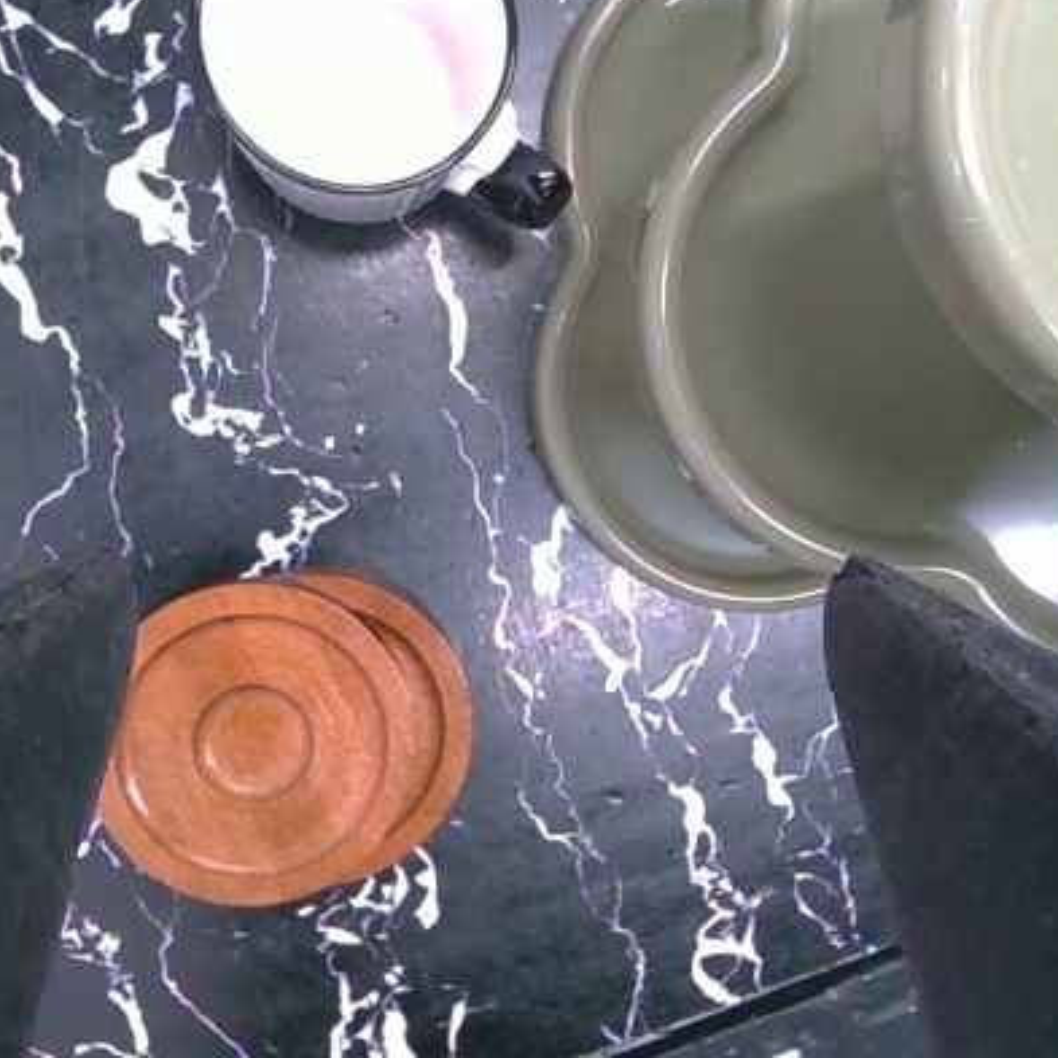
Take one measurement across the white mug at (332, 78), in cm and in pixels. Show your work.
Real span ≈ 8.5 cm
Opposite edges: (220, 112), (516, 23)
Span in pixels = √((516 − 220)² + (112 − 23)²) = 309 px
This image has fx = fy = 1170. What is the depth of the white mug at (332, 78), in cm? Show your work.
Depth = focal length × real span ÷ span in pixels = 1170 × 8.5 ÷ 309 = 32.2 cm
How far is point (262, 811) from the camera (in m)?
0.390
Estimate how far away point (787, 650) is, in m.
0.442
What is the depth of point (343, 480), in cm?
42.0
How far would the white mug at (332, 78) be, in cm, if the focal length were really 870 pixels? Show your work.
Depth = focal length × real span ÷ span in pixels = 870 × 8.5 ÷ 309 = 23.9 cm
